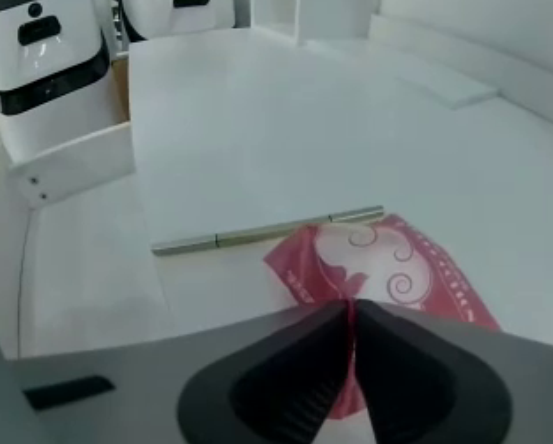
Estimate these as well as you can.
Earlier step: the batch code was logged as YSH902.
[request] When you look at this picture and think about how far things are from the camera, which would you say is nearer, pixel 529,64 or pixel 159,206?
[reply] pixel 159,206
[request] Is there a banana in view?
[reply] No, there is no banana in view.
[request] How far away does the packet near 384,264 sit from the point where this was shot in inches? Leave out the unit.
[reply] 5.0
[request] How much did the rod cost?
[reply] The photo can't show what the rod cost.
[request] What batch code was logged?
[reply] The batch code logged was YSH902.
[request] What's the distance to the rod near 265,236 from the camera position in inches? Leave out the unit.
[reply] 7.1
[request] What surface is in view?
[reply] A smooth white surface
